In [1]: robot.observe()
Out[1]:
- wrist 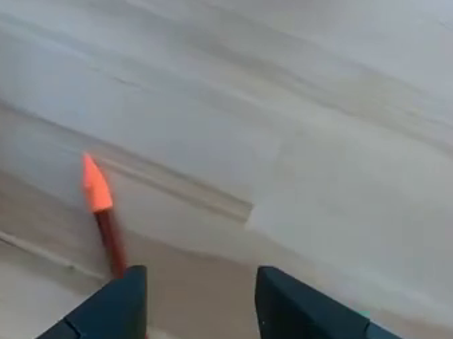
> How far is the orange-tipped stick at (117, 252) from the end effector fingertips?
That's about 9cm.
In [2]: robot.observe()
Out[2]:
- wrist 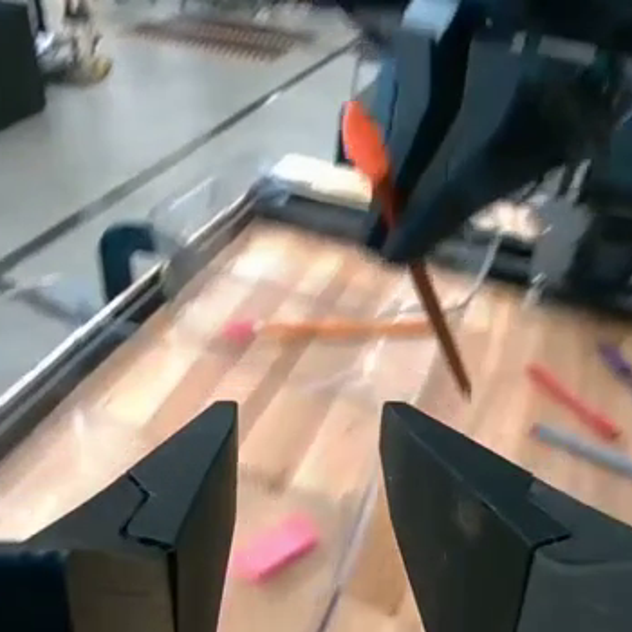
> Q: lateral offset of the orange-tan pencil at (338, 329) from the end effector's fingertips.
That's 5cm right.
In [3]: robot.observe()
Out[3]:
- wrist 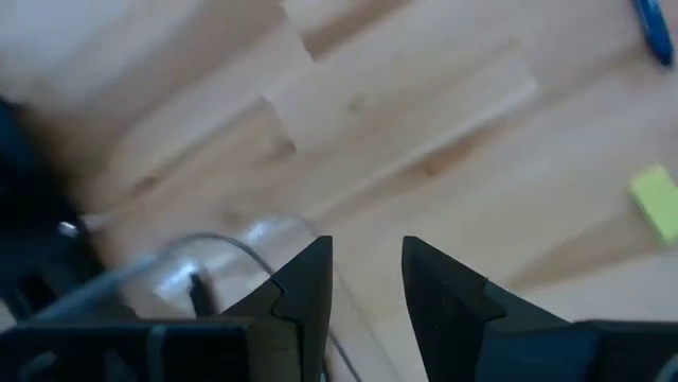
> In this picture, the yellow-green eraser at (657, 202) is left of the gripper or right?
Right.
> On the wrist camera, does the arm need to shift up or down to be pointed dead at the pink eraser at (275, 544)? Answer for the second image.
Down.
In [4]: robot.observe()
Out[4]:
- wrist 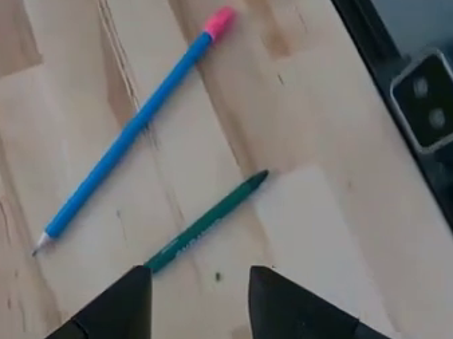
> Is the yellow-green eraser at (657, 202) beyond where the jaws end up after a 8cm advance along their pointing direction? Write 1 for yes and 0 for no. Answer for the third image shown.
1
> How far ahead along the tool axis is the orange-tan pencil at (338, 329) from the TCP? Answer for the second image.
About 38cm, forward only.
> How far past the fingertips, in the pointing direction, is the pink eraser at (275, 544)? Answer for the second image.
Roughly 19cm ahead of the tips.
